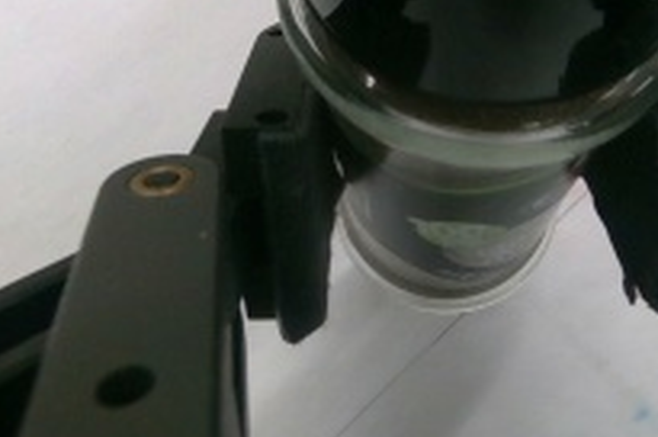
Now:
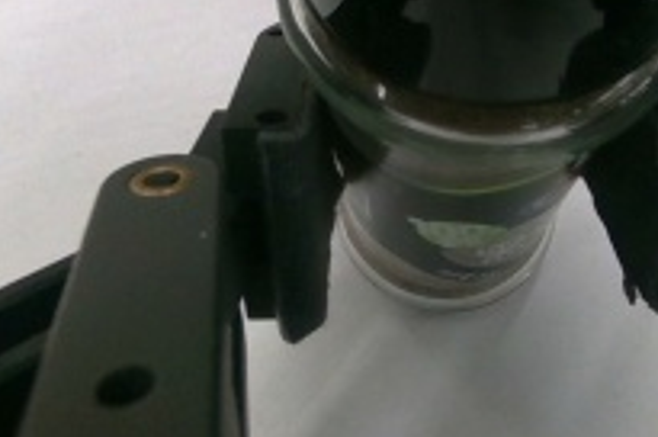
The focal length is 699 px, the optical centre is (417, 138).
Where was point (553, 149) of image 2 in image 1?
on the gripper
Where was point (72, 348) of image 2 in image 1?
on the gripper
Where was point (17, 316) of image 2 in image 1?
on the gripper
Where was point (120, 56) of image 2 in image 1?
out of view
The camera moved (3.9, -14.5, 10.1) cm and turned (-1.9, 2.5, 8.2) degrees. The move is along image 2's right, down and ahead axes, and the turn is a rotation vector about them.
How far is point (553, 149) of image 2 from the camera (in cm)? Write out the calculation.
Same point in image 1: it moves with the camera, so can't triangulate
Depth ≈ 6.3 cm
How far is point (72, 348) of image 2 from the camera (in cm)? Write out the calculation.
Same point in image 1: it moves with the camera, so can't triangulate
Depth ≈ 5.0 cm
